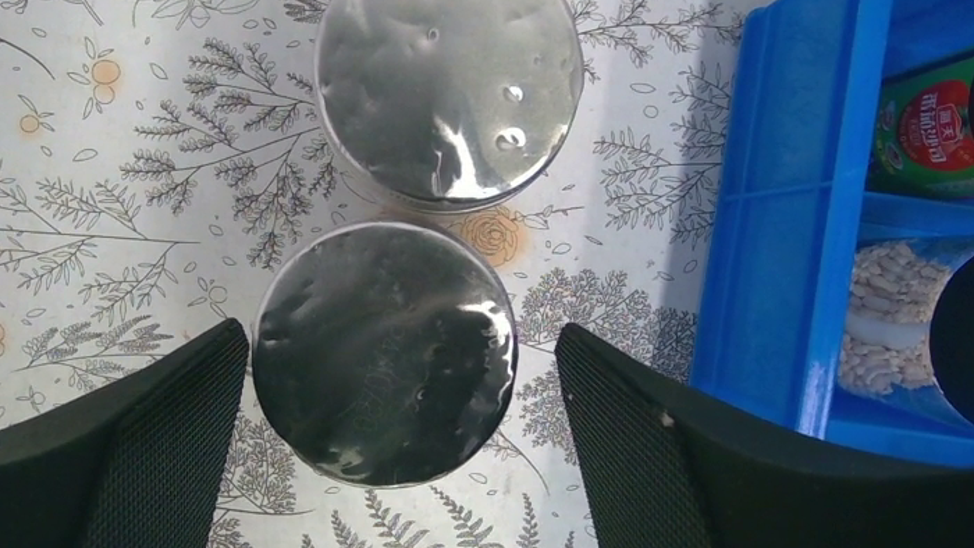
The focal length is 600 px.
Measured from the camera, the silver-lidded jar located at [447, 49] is 12.1 cm away.
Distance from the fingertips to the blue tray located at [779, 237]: 15.6 cm.
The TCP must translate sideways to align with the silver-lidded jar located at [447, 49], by 0.9 cm to the right.
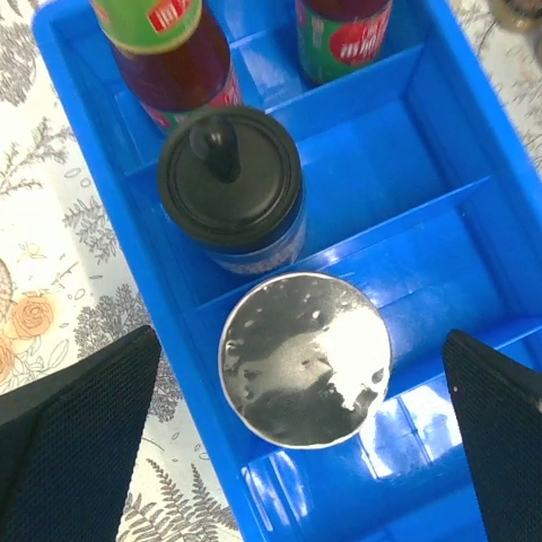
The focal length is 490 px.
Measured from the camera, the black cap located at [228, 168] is 18.7 cm away.
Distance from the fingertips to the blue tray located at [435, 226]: 19.0 cm.
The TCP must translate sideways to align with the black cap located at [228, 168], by 2.9 cm to the left.
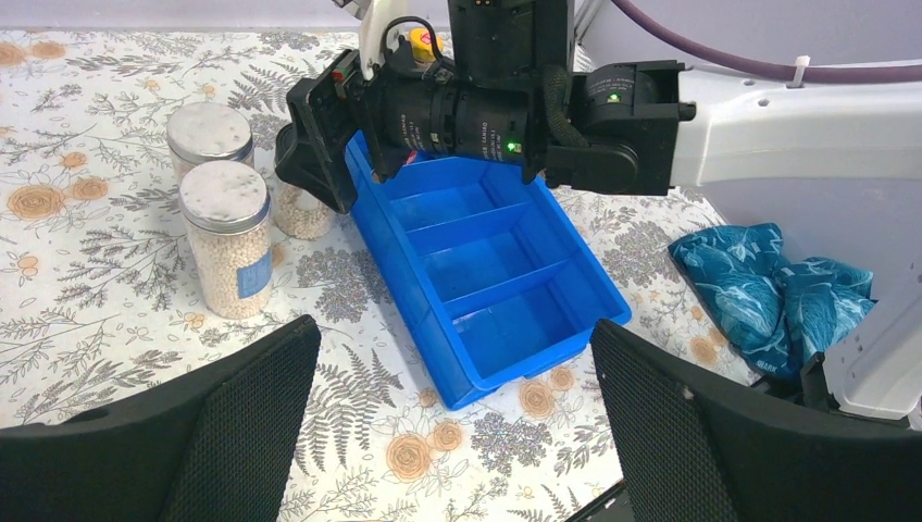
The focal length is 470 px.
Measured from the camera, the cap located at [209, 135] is 34.0 cm away.
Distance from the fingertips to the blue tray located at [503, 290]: 34.7 cm.
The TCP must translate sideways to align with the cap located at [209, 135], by 18.4 cm to the left.
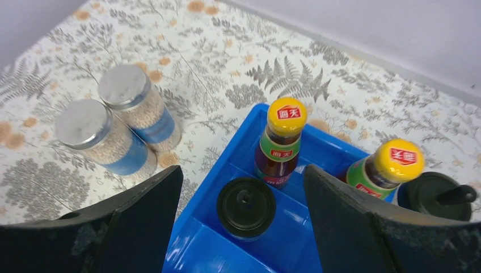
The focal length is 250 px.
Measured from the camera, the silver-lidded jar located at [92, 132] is 25.4 cm away.
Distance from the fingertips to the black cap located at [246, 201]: 9.4 cm.
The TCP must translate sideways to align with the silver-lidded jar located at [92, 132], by 15.6 cm to the left.
